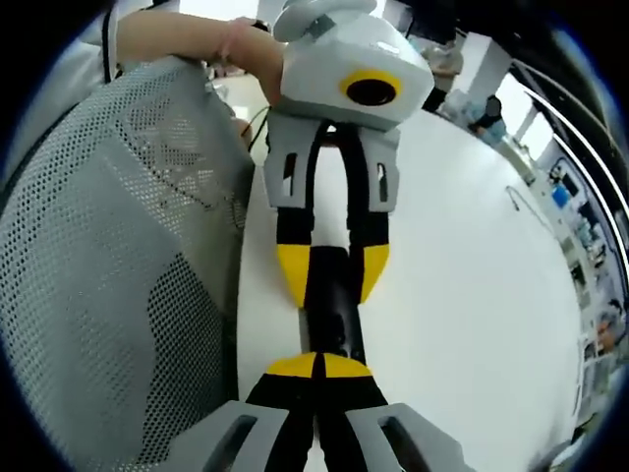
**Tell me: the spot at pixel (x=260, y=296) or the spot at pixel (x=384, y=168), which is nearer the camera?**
The spot at pixel (x=384, y=168)

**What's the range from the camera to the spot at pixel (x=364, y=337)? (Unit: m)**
About 0.149 m

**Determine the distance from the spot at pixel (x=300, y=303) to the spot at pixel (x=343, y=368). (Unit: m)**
About 0.062 m

